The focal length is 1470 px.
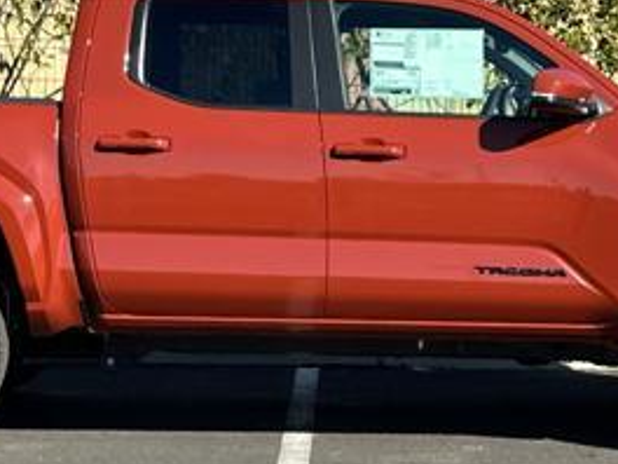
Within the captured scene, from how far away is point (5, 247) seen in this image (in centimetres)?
628

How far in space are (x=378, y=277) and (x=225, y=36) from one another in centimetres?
127

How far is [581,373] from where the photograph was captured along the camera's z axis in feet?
28.7

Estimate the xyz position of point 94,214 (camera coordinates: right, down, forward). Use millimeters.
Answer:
(-897, -74, 6138)

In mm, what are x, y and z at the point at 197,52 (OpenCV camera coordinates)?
(-480, -773, 6309)

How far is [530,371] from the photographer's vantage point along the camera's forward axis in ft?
28.8

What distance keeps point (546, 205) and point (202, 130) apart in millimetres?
1468

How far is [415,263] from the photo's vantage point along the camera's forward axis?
20.1 feet

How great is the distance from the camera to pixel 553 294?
6168mm

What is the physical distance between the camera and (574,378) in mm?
8600

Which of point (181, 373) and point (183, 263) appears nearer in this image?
point (183, 263)

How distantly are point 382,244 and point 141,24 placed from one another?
1.42 m

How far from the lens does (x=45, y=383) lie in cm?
825

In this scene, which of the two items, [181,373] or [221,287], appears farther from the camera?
[181,373]

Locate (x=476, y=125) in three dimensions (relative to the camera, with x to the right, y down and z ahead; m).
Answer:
(0.70, -0.45, 6.15)

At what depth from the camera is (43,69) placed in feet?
33.7

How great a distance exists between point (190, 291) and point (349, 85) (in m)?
1.11

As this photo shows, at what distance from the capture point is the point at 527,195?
609 centimetres

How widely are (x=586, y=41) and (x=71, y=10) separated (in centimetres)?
360

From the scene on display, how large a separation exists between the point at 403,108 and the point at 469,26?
480mm
